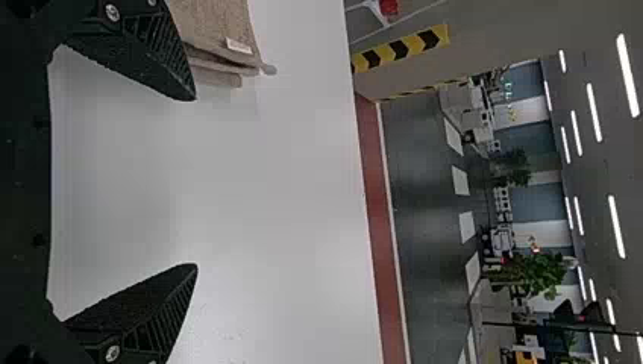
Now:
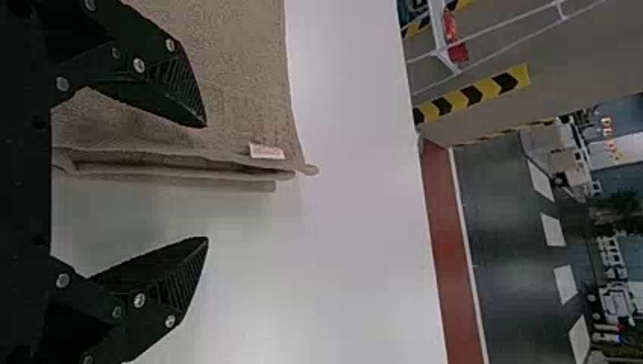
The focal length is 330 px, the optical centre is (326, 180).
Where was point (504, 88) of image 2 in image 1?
[427, 45]
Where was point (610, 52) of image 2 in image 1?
[513, 18]
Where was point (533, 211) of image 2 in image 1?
[445, 164]
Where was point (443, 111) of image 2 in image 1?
[372, 64]
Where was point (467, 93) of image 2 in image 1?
[395, 47]
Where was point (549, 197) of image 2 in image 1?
[459, 152]
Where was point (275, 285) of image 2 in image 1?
[241, 173]
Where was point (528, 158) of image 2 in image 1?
[444, 115]
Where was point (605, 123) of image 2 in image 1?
[508, 88]
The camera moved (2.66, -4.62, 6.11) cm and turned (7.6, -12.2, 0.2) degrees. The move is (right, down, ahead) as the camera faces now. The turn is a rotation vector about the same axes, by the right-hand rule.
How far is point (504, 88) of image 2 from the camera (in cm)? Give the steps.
Match in image 1: (427, 45)
Lens distortion: small
Corrected for the turn = (427, 45) rotated by (-7.6, 12.2, -0.2) degrees = (503, 84)
Disparity in y = 84 - 88 = -4 px, too small to triangulate
Depth ~ 188.6 cm
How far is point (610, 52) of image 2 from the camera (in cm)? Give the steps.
Match in image 1: (513, 18)
Lens distortion: small
Corrected for the turn = (513, 18) rotated by (-7.6, 12.2, -0.2) degrees = (604, 48)
Disparity in x = 604 - 610 = -6 px, too small to triangulate
Depth ~ 161.5 cm
